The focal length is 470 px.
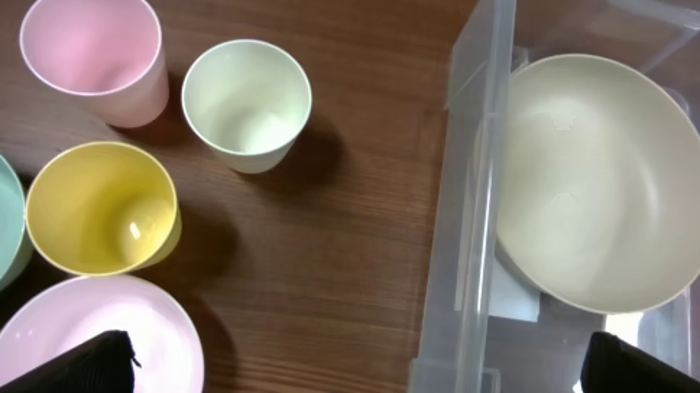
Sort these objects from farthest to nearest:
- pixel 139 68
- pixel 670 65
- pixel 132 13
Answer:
pixel 670 65
pixel 139 68
pixel 132 13

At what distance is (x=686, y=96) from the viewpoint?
0.431 m

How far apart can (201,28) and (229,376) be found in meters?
0.270

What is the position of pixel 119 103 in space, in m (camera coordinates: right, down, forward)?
(-0.144, -0.058, 0.295)

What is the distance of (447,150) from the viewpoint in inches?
14.82

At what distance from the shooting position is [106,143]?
267 mm

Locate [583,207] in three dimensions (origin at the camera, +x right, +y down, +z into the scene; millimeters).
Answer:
(197, 9, 390)

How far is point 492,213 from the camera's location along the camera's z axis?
9.59 inches

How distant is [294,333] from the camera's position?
343mm

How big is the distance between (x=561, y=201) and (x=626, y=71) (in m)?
0.117

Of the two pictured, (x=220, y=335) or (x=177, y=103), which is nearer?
(x=220, y=335)

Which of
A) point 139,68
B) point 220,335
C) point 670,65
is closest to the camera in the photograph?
point 220,335

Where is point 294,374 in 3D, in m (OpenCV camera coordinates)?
(-0.039, 0.127, 0.336)

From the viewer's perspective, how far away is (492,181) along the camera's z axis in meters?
0.246

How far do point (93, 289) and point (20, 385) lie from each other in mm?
262

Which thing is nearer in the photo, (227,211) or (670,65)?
(227,211)

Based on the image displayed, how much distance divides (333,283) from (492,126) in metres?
0.171

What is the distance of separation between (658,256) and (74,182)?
0.419 metres

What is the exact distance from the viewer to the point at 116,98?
0.935ft

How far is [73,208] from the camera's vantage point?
0.297m

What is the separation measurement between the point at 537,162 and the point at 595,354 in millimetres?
329

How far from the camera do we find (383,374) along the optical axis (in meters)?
0.346

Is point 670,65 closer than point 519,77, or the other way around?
point 519,77
